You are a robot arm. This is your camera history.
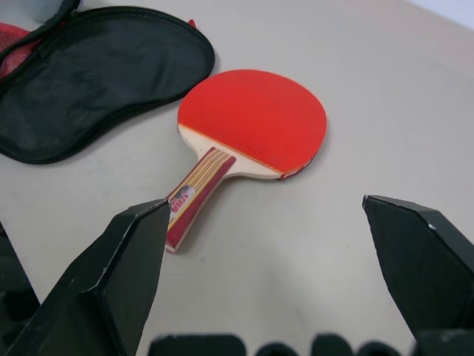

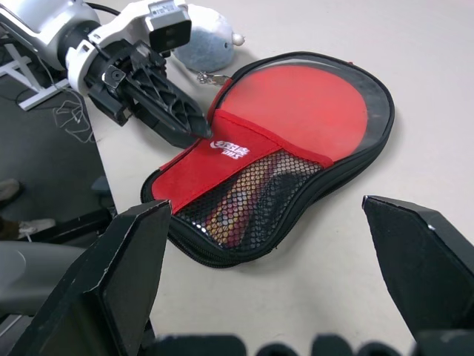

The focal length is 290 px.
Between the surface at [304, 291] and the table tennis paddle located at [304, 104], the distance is 0.186 m.
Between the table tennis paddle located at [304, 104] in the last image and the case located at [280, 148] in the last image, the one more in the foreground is the case.
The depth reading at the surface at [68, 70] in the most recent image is 0.241 m.
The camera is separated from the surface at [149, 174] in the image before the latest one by 0.250 m.
